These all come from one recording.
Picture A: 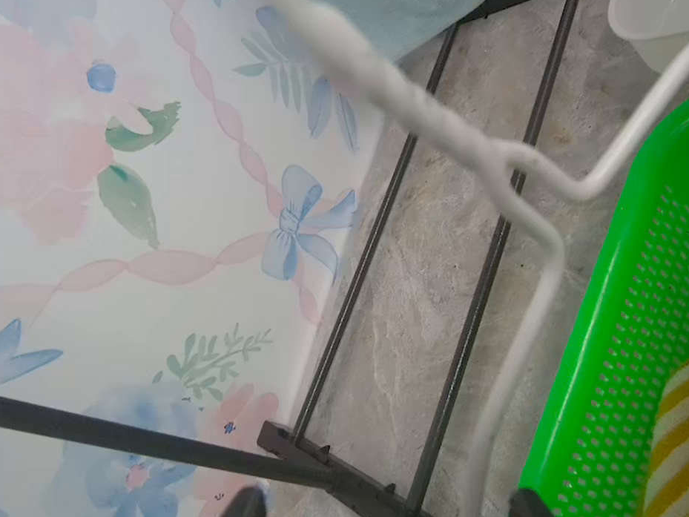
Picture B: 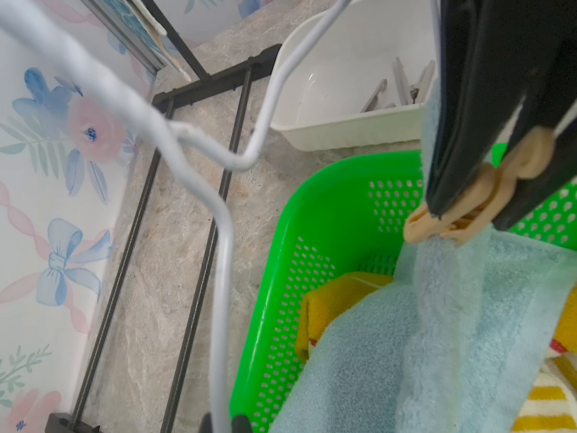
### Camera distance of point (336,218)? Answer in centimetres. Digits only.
32.6

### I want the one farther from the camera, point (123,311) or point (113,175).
point (113,175)

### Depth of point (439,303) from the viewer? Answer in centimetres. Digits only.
14.4

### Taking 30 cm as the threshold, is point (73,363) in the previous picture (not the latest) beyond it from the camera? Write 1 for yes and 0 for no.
1

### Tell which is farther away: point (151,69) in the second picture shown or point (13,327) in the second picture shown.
point (151,69) in the second picture shown

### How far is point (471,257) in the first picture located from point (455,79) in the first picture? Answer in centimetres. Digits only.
26.1

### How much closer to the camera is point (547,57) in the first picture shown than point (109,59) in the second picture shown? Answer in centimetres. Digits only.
14.4

